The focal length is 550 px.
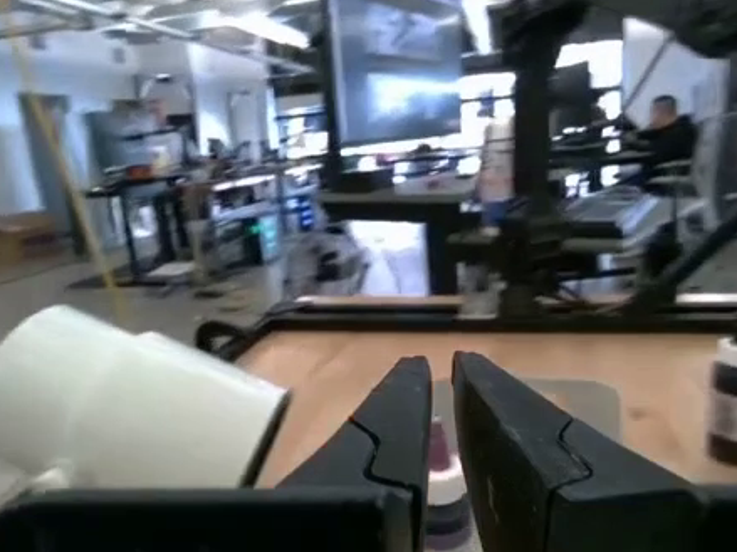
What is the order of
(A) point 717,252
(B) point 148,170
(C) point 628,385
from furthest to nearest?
(B) point 148,170, (A) point 717,252, (C) point 628,385

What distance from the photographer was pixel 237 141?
17.093 feet

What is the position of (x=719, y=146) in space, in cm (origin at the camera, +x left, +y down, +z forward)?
(-208.4, -76.7, 313.7)

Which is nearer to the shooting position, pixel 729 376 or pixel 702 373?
pixel 729 376

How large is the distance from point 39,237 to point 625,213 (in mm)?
6046

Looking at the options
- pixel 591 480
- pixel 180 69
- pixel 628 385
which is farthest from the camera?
pixel 180 69

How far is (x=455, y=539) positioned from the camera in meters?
0.268

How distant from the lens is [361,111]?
135.7 centimetres

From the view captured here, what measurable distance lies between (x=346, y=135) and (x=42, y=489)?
1.133 m

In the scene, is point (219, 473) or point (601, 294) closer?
point (219, 473)

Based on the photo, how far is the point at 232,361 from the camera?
2.353 ft

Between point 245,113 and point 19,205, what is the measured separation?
8.454 feet

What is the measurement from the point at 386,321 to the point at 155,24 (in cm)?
531.3

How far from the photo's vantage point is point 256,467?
301 millimetres

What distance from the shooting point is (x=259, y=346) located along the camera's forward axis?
0.772 meters

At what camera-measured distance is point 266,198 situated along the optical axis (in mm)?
4922

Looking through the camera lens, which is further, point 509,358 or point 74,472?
point 509,358

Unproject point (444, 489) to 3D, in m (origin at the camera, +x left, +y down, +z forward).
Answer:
(-0.038, 0.106, 0.269)

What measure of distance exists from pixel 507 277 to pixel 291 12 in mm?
5280

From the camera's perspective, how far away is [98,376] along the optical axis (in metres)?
0.292

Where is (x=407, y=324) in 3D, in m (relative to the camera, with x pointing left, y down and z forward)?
(-0.056, 0.069, 0.776)

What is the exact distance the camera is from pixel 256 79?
17.314 feet

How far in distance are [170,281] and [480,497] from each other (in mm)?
5002
